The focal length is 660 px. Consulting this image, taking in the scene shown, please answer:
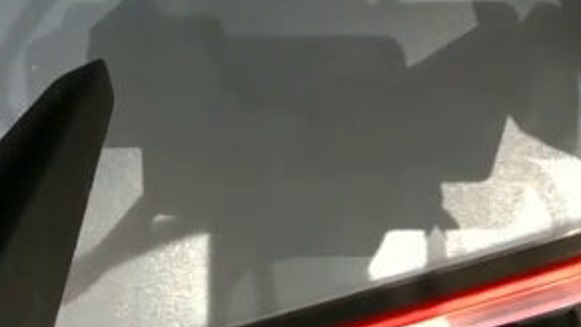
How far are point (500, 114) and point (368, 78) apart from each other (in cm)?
3.3

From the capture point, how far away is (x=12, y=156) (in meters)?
0.101

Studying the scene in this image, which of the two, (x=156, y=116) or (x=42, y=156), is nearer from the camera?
(x=42, y=156)

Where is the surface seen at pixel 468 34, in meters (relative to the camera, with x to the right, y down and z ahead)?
(0.042, -0.031, 0.154)

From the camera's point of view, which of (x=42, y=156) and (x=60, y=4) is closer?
(x=42, y=156)

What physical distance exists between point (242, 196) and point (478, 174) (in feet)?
0.189

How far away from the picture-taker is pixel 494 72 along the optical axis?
155 millimetres

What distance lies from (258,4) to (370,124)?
0.128 feet

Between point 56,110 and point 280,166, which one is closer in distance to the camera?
point 56,110

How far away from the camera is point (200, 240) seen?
0.540ft

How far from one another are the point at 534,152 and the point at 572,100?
0.015 m

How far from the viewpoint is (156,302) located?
0.168 meters

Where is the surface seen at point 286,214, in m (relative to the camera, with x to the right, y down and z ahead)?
(-0.001, 0.012, 0.163)

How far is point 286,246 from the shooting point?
0.540ft

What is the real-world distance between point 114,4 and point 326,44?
5.1cm

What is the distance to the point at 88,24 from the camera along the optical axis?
0.156 metres

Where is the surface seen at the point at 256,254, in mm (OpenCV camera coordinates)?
(-8, 22, 165)

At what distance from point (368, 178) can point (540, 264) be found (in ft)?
0.157

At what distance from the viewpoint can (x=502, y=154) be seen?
15.9 cm

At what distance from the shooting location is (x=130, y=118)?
160 millimetres

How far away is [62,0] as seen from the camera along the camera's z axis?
0.156 m
